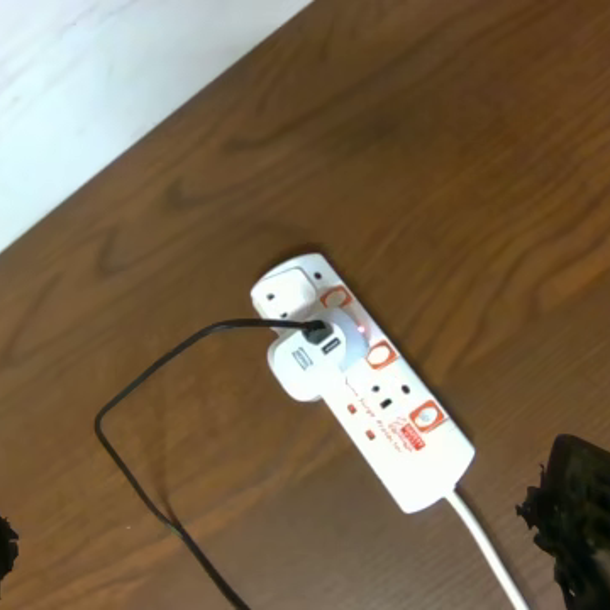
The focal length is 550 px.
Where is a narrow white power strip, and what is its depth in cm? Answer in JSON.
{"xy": [390, 407], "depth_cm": 39.9}
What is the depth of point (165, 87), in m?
0.517
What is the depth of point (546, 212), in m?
0.426
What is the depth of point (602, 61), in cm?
44.2
